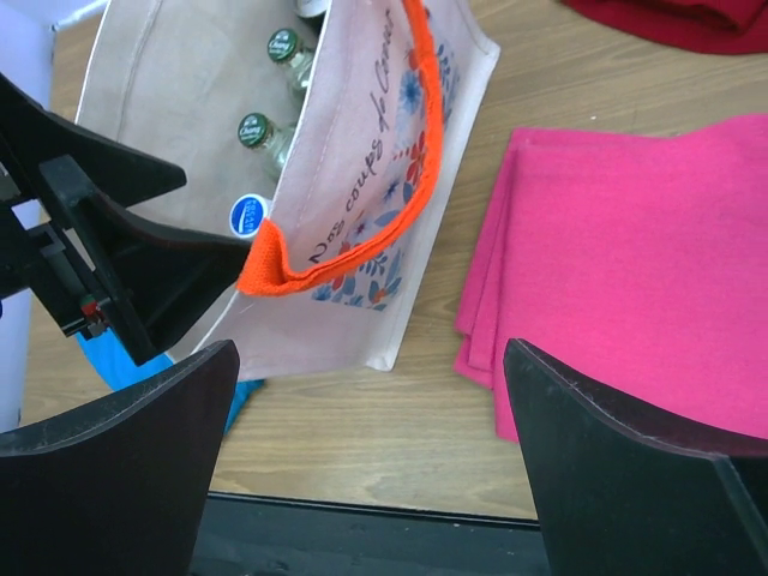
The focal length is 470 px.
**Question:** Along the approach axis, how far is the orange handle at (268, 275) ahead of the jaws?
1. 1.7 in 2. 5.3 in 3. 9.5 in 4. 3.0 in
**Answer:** 4.

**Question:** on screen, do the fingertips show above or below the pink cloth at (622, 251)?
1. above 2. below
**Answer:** 2.

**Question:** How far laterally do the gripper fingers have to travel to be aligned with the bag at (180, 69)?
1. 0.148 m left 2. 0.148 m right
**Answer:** 1.

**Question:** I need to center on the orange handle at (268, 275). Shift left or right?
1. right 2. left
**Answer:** 2.

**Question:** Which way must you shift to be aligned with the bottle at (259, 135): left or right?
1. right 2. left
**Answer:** 2.

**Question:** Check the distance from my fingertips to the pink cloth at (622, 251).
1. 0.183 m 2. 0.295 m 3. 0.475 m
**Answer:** 2.

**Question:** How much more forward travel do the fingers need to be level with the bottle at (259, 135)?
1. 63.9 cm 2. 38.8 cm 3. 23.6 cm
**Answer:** 3.

